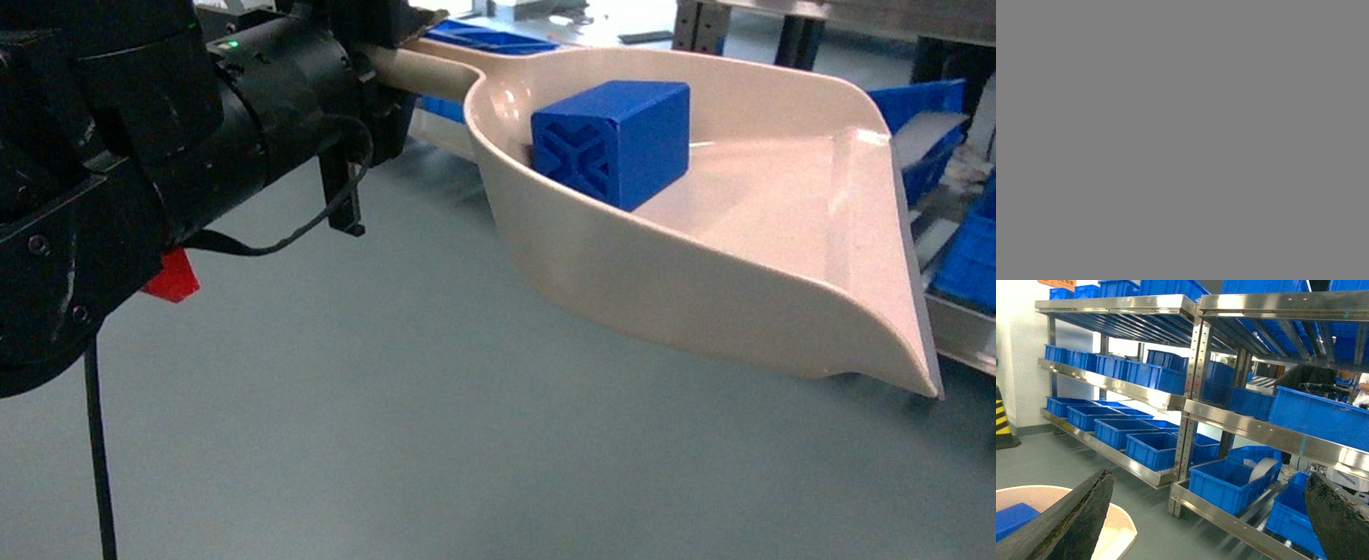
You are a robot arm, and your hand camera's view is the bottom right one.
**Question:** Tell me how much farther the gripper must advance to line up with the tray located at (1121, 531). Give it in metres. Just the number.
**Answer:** 0.110

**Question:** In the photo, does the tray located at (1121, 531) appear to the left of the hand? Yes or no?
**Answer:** Yes

